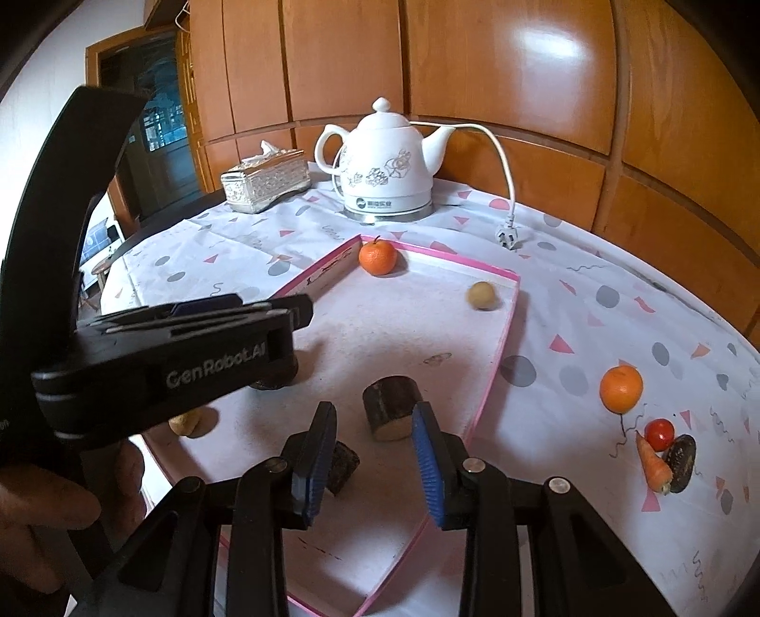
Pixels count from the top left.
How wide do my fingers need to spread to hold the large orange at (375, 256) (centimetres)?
3.9 cm

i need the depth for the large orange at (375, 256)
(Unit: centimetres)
28.7 cm

